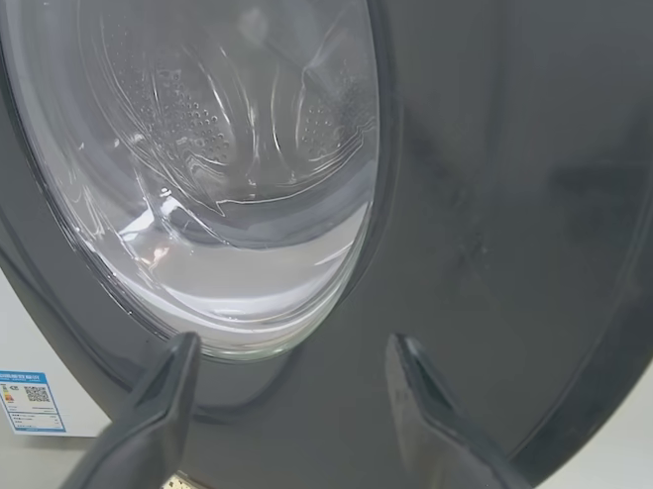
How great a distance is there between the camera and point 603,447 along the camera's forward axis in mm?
674

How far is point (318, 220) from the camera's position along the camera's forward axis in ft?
1.503

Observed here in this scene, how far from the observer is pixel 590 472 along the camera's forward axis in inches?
24.96

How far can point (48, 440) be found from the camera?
1.939 feet

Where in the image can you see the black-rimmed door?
[499, 231]
